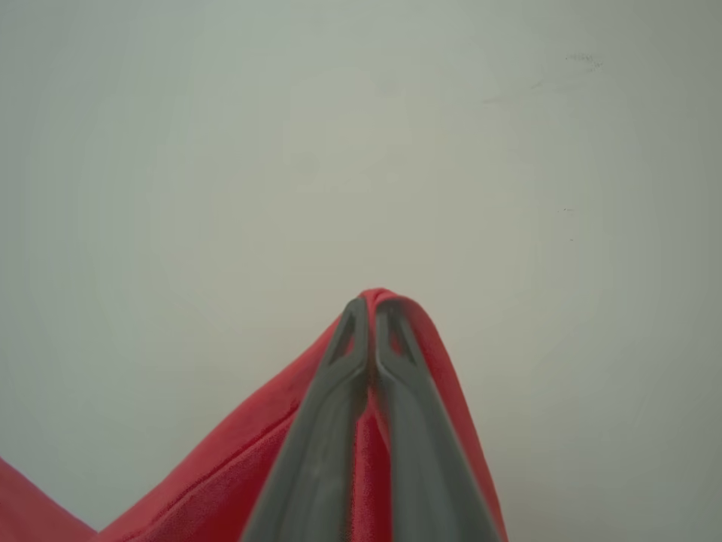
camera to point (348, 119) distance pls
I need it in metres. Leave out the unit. 0.401
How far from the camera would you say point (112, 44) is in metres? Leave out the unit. 0.490
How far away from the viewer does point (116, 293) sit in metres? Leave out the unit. 0.526
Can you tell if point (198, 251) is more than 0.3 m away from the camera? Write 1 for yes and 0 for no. 1
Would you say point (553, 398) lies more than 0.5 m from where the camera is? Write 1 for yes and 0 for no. 0
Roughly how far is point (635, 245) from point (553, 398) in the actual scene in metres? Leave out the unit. 0.146
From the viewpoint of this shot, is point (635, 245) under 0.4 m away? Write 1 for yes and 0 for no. 1
